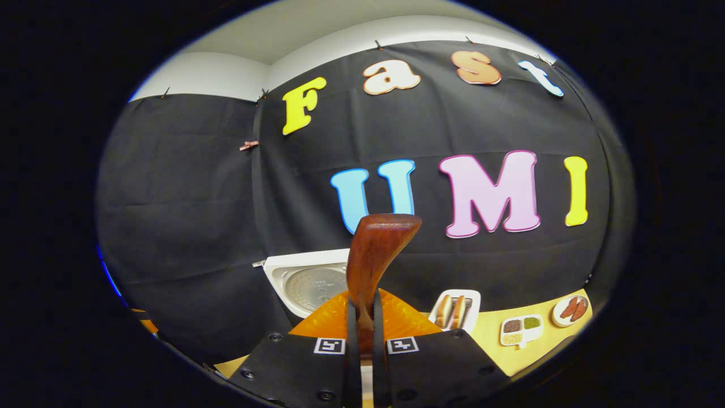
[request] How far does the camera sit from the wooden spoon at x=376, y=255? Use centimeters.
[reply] 9.2
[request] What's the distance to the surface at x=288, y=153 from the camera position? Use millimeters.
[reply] 760
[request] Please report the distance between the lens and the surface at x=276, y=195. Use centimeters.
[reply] 79.9
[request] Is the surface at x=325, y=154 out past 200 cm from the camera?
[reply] nope
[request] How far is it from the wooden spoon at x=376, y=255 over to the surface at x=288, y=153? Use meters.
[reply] 0.817
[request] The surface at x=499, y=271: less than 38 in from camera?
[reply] yep
